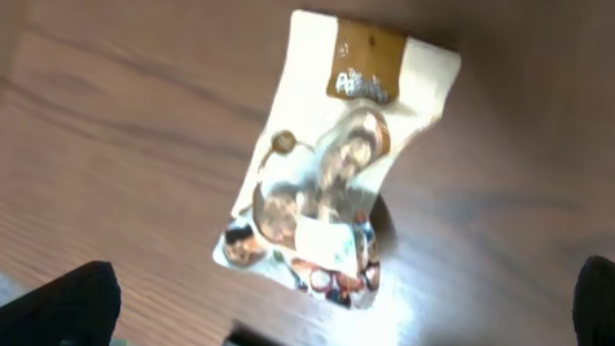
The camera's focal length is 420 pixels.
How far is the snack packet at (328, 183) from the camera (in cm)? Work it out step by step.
True span ≈ 21.9 cm
Endpoints: (293, 288), (380, 28)
Span in the image = √((380 - 293)² + (288 - 28)²) = 274 px
Depth = focal length × true span / span in the image = 420 × 21.9 / 274 = 33.6 cm
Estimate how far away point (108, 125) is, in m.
0.432
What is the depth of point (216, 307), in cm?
38.9
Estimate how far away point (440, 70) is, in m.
0.311
